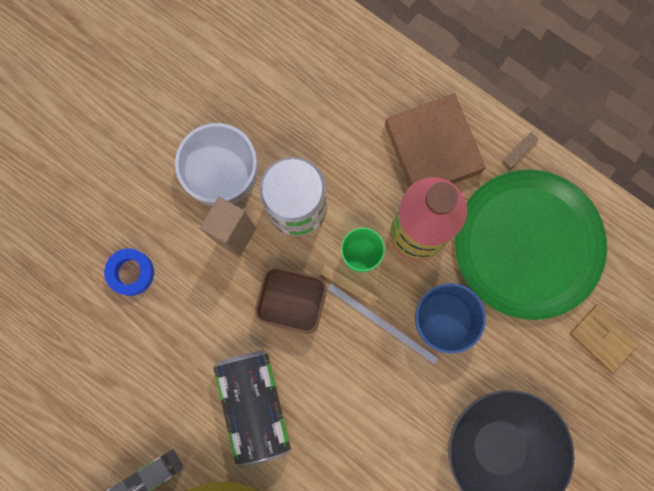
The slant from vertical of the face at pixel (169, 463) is 1°.
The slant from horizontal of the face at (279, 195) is 0°.
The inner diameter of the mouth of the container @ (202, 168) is 9 centimetres.
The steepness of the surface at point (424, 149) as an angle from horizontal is 0°.
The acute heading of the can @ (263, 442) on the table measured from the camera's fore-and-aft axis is 9°.
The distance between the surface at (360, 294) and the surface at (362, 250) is 5 centimetres.
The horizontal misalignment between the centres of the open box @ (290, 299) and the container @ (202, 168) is 19 centimetres.
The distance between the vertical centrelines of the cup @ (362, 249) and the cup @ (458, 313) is 13 centimetres.
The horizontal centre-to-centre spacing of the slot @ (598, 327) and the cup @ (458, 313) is 18 centimetres.
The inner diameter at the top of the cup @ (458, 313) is 7 centimetres.
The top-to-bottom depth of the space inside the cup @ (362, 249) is 6 centimetres.
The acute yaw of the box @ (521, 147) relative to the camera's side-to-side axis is 45°.
